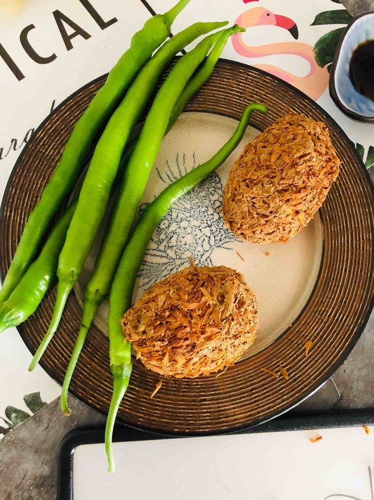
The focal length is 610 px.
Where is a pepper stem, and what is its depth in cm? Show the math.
Position in the image: (76, 351)
Endpoints: (62, 411), (91, 303)
Size in the image = sqrt((91 - 62)^2 + (411 - 303)^2) = 112 px
Real size: about 6.2 cm
Depth = focal length * real size / size in the image = 610 * 6.2 / 112 = 33.8 cm
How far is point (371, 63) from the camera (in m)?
0.38
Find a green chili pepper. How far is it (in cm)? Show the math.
Position in the image: (113, 250)
Endpoints: (63, 412), (232, 28)
Size in the image = sqrt((232 - 63)^2 + (412 - 28)^2) = 420 px
Real size: about 23.9 cm
Depth = focal length * real size / size in the image = 610 * 23.9 / 420 = 34.7 cm
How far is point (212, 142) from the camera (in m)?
0.37
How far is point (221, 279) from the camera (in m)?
0.31
